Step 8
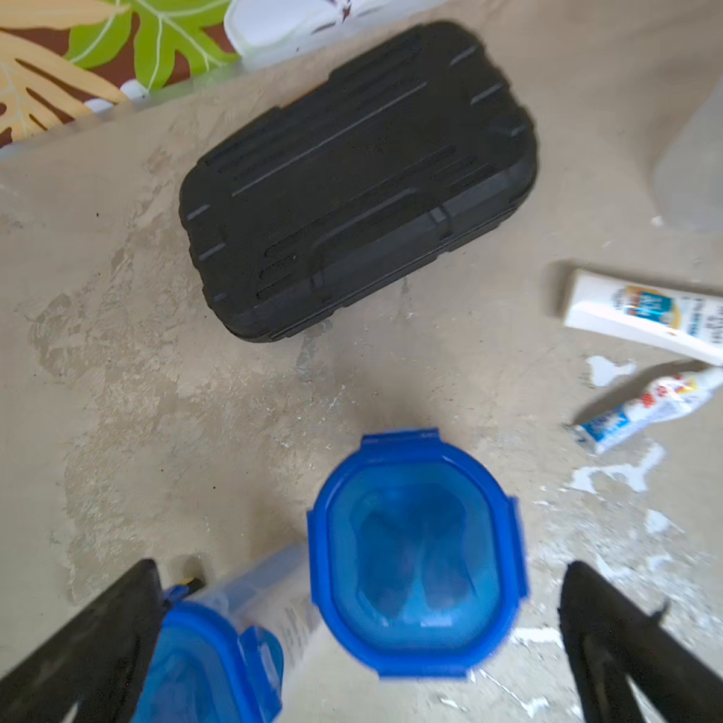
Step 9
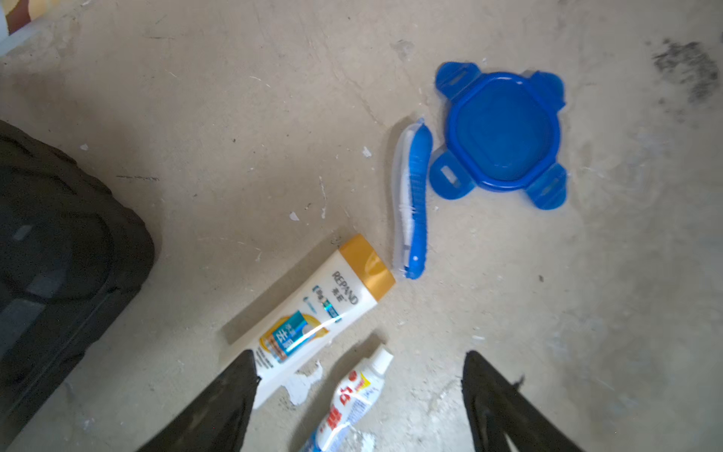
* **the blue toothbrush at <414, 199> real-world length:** 104 millimetres.
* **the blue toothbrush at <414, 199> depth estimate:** 179 millimetres.
